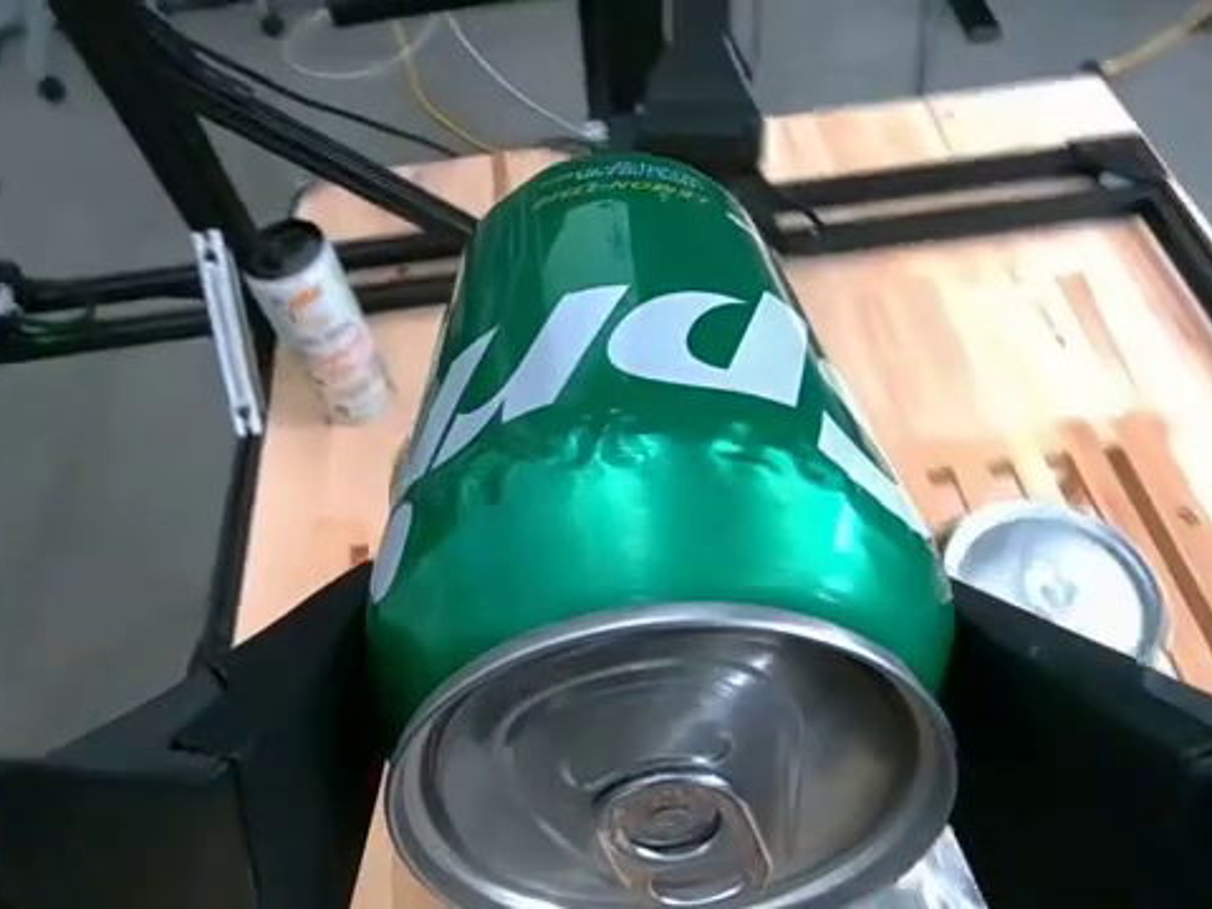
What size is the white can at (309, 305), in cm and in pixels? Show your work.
True size ≈ 15.3 cm
Endpoints: (270, 226), (366, 418)
Apparent size = sqrt((366 - 270)^2 + (418 - 226)^2) = 215 px
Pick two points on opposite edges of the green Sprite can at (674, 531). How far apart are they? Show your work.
True size ≈ 5.6 cm
Endpoints: (387, 531), (925, 531)
Apparent size = 925 - 387 = 538 px
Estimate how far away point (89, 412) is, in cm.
176.0
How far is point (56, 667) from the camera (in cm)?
144.4
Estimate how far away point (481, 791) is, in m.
0.083
